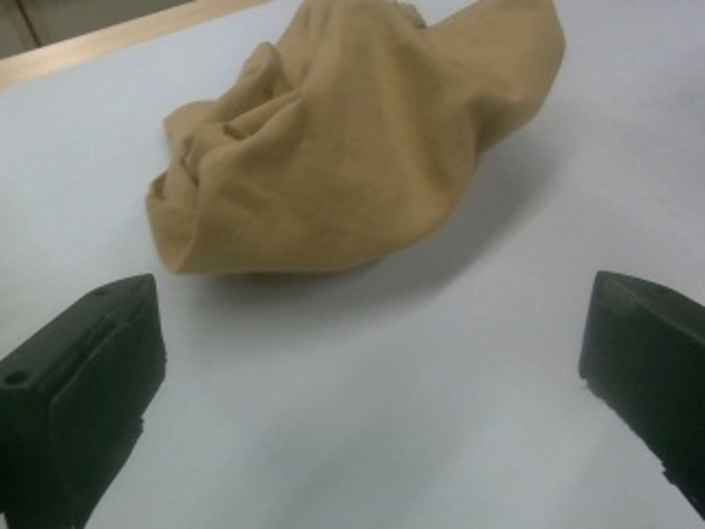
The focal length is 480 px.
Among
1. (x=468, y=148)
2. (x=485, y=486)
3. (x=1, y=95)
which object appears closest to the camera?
(x=485, y=486)

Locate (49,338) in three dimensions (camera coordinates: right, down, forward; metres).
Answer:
(-0.045, 0.011, 0.067)

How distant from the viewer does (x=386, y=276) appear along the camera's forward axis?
0.714ft

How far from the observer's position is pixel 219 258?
170 millimetres

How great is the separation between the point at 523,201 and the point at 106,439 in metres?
0.23

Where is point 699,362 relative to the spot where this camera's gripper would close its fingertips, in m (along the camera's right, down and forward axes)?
(0.047, 0.007, -0.042)

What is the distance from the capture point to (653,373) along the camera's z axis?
0.08 m

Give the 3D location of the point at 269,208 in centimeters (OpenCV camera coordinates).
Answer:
(-2.9, -2.0, 16.7)

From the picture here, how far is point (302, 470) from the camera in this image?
16.1cm

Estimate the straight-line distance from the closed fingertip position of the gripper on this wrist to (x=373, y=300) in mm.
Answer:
95

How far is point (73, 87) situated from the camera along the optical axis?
316 millimetres

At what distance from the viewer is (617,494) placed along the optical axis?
0.16m

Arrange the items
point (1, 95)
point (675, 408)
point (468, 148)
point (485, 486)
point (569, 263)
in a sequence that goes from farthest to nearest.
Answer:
1. point (1, 95)
2. point (569, 263)
3. point (468, 148)
4. point (485, 486)
5. point (675, 408)

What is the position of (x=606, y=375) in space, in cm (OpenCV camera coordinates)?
(4.6, 2.0, 9.0)

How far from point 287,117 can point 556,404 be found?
0.14 m

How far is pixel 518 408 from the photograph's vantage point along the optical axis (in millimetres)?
179

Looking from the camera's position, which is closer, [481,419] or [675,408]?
[675,408]

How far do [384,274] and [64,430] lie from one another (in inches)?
6.57

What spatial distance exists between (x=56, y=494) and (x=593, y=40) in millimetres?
440

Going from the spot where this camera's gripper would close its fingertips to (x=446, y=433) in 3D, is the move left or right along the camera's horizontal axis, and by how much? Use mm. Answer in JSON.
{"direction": "right", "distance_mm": 30}

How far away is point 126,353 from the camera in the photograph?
0.08 meters

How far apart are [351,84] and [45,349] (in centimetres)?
14.6

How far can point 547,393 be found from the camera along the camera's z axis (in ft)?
0.60

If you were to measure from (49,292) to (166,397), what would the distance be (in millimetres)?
81

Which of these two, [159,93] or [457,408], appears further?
[159,93]

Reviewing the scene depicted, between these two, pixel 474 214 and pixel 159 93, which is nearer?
pixel 474 214

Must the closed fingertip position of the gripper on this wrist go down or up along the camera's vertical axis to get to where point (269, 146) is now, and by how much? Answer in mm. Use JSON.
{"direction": "up", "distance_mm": 48}
